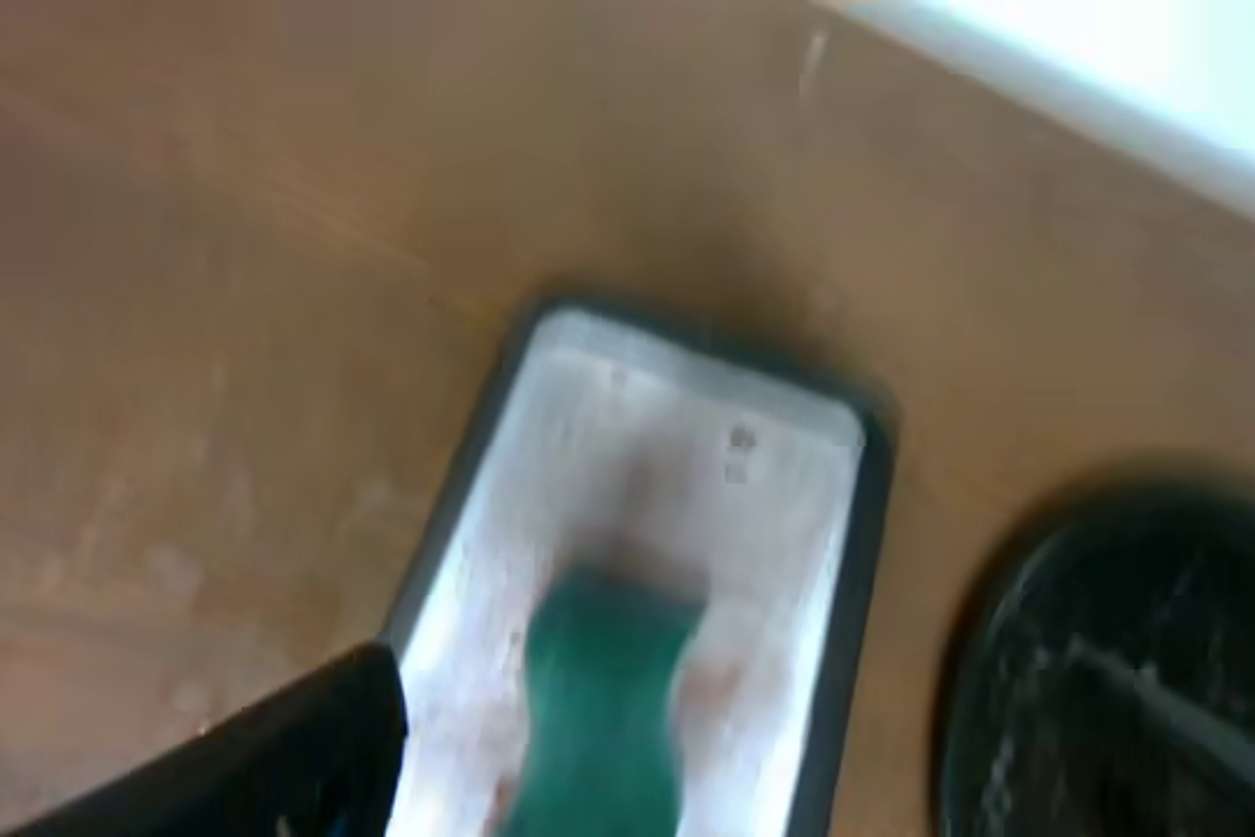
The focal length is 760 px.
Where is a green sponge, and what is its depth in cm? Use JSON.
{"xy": [610, 631], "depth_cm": 31.3}
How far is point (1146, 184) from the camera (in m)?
0.527
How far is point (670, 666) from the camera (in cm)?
31.5
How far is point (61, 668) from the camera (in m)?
0.279
